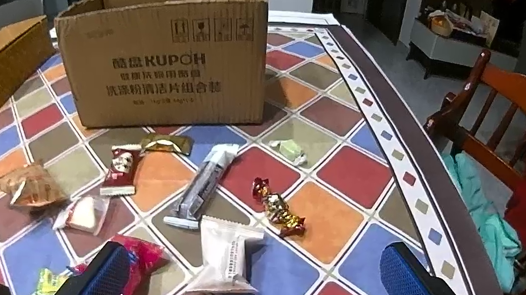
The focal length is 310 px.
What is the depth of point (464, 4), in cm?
191.0
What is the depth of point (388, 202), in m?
0.280
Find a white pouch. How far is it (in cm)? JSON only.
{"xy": [226, 257], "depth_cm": 20.5}
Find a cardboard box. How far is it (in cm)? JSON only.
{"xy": [166, 59], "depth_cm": 29.5}
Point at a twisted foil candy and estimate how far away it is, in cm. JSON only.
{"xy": [276, 206], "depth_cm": 25.3}
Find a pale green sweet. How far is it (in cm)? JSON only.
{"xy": [289, 150], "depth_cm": 32.0}
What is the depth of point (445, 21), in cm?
179.5
